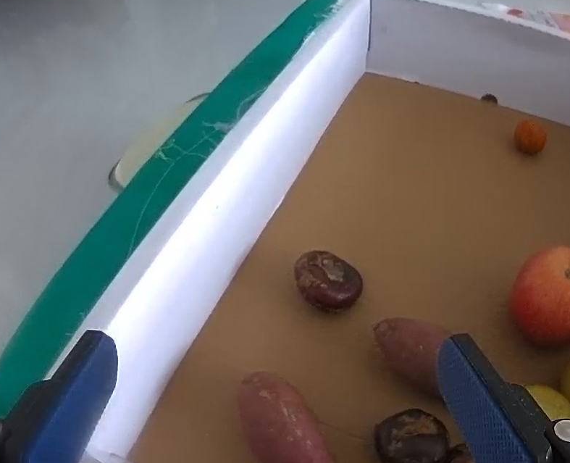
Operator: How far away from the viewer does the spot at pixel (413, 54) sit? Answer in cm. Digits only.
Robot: 43.2
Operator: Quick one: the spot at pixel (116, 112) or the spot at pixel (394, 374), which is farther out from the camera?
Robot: spot at pixel (116, 112)
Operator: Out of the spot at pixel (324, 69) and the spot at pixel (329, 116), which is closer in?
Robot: spot at pixel (324, 69)
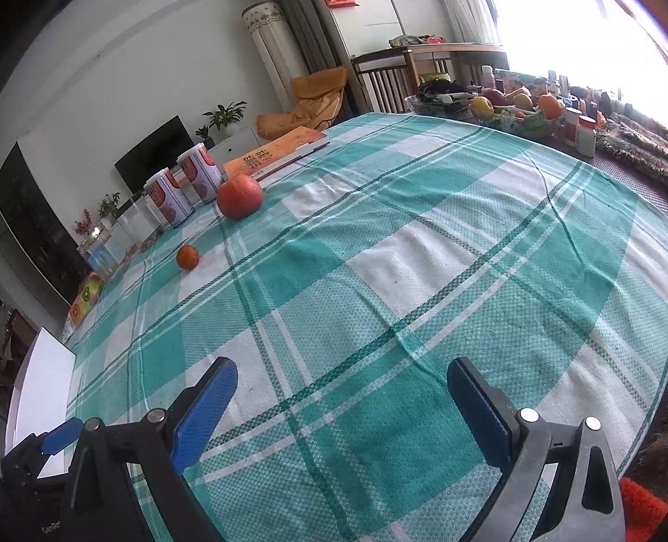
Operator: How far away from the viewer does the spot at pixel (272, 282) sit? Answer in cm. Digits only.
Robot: 23.3
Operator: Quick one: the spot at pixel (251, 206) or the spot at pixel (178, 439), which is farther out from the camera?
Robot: spot at pixel (251, 206)
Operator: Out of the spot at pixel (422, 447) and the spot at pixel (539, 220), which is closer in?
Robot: spot at pixel (422, 447)
